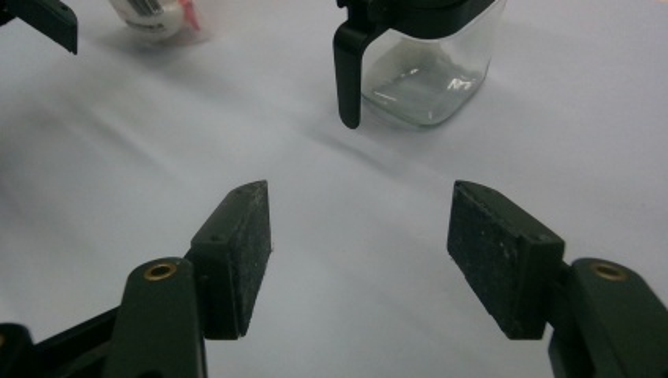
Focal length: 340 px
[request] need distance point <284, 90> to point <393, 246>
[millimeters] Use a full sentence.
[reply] The straight-line distance between point <284, 90> and point <393, 246> is 152mm.
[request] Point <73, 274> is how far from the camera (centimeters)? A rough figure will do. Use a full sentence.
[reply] Seen from the camera, point <73, 274> lies at a depth of 21cm.
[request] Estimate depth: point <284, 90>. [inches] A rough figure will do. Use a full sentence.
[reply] In this image, the depth of point <284, 90> is roughly 10in.
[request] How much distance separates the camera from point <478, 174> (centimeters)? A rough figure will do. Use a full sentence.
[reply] Measured from the camera, point <478, 174> is 20cm away.
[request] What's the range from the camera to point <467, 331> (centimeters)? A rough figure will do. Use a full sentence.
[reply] From the lens, point <467, 331> is about 15cm away.
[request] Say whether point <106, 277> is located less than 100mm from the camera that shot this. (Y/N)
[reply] N
